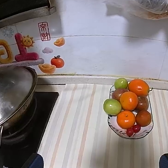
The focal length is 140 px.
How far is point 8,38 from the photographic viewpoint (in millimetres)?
555

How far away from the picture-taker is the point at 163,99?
1.753ft

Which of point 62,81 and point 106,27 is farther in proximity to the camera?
point 62,81

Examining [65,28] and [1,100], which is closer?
[1,100]

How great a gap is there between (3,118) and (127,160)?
38.8cm

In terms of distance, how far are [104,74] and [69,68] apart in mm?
157

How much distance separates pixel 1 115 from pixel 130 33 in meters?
0.49

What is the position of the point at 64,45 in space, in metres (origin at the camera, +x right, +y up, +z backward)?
(-0.080, 0.155, -0.556)

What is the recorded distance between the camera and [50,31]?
52.0cm

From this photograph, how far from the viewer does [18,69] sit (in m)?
0.49

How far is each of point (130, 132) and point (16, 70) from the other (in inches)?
17.86

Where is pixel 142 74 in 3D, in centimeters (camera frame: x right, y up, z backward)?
(25.0, 4.8, -57.3)

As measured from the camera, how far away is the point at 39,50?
0.59 meters

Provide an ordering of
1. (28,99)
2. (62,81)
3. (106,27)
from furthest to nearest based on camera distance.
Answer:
1. (62,81)
2. (106,27)
3. (28,99)

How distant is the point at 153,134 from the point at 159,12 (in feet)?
1.29

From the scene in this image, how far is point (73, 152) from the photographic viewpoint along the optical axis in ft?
1.33

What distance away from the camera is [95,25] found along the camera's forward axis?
47.8 centimetres

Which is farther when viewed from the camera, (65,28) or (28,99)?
(65,28)

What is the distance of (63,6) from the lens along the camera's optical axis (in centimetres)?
44.5

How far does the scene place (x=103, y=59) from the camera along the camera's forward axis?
566 millimetres

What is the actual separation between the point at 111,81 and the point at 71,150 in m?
0.34

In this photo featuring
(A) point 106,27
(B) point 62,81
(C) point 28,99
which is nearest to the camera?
(C) point 28,99

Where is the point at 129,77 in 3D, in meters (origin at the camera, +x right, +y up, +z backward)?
(0.197, 0.030, -0.595)
